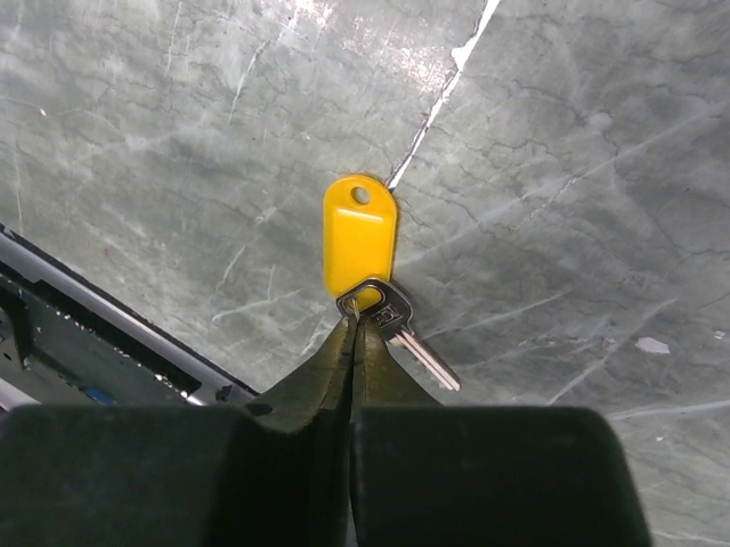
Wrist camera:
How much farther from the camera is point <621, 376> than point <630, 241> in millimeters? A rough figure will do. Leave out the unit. 23
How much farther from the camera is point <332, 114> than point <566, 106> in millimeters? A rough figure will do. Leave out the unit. 22
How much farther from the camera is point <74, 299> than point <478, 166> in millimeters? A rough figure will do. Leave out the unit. 126
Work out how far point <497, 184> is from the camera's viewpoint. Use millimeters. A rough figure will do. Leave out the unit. 114
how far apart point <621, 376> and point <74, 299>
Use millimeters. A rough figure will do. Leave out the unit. 258
